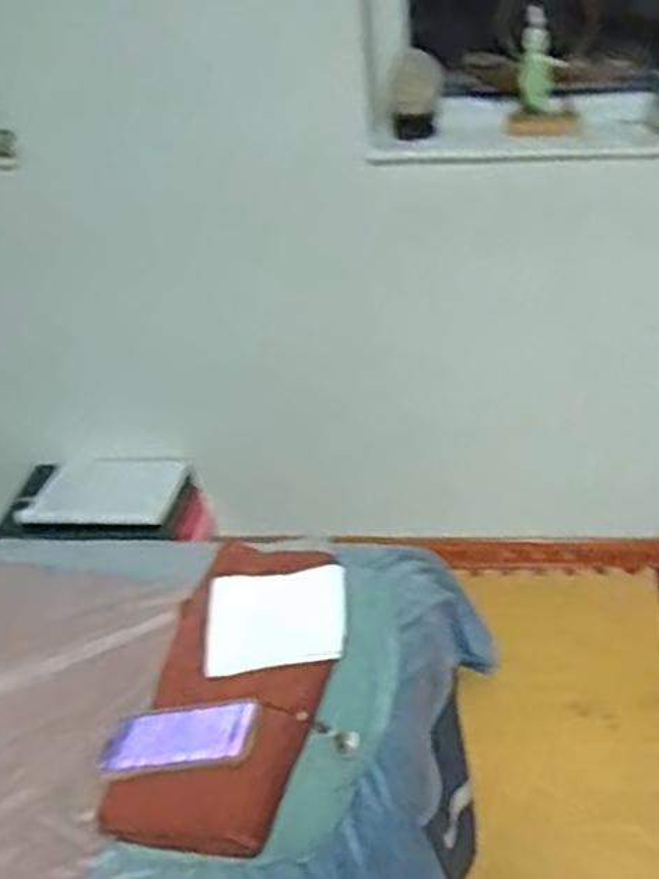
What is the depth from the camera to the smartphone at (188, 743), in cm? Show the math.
Edge pixels: (104, 748), (253, 729)
Physical size across the view ≈ 15.0 cm
Size in pixels = √((253 − 104)² + (748 − 729)²) = 150 px
Focal length ≈ 930 px
Distance from the camera = focal length × physical size ÷ size in pixels = 930 × 15.0 ÷ 150 = 93.0 cm
